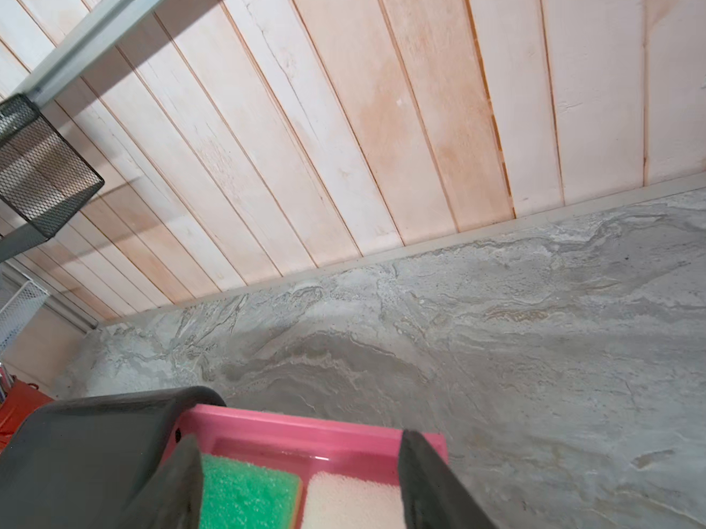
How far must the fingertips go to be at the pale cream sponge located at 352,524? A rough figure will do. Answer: 0.13 meters
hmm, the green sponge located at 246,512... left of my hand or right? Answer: left
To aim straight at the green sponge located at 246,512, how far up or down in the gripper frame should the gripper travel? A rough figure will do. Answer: down by 0.13 meters
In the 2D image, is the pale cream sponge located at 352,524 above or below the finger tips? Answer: below
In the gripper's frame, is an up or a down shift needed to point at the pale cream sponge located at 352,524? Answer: down
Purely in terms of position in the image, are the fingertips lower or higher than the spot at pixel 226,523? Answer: higher
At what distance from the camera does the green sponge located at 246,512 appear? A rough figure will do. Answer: 0.21 meters
